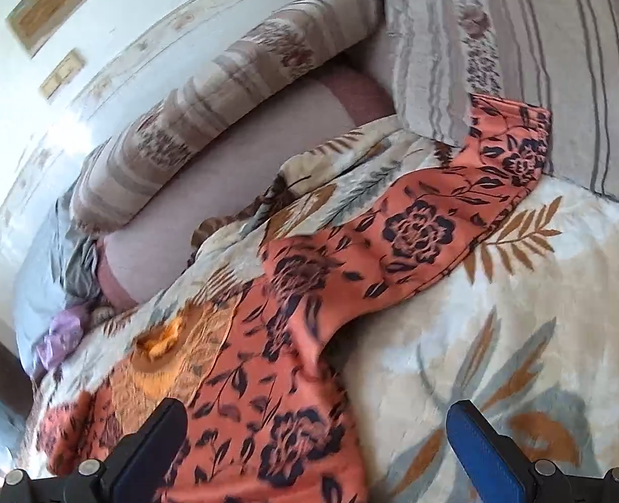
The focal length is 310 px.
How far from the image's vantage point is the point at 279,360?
0.263 metres

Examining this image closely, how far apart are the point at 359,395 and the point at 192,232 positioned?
519 millimetres

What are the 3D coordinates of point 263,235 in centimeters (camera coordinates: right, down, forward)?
(-7.7, -2.8, 51.9)

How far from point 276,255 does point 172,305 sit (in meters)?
0.303

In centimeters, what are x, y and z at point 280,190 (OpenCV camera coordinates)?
(-5.0, -10.6, 53.7)

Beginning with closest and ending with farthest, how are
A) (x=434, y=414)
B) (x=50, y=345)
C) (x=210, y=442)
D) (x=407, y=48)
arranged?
(x=434, y=414)
(x=210, y=442)
(x=407, y=48)
(x=50, y=345)

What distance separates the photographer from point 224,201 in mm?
600

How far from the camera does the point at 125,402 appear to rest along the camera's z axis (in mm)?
355

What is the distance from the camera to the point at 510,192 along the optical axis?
27.4cm

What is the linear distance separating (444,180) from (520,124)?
122 millimetres

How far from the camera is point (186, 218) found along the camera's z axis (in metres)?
0.611

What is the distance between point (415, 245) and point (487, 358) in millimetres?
134

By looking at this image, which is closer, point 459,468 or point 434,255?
point 459,468

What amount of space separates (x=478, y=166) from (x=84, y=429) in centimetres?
70.1

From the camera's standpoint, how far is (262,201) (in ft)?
1.795

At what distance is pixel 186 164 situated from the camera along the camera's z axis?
0.600 meters

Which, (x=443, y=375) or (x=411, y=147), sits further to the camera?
(x=411, y=147)

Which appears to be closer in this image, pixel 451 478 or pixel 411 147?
pixel 451 478

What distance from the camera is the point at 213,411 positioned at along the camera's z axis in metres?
0.260

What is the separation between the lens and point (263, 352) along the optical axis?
29.2cm

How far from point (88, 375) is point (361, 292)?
0.638 meters

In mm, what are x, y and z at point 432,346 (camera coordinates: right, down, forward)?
(86, 64, 199)

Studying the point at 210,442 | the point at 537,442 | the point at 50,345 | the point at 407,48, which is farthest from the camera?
the point at 50,345
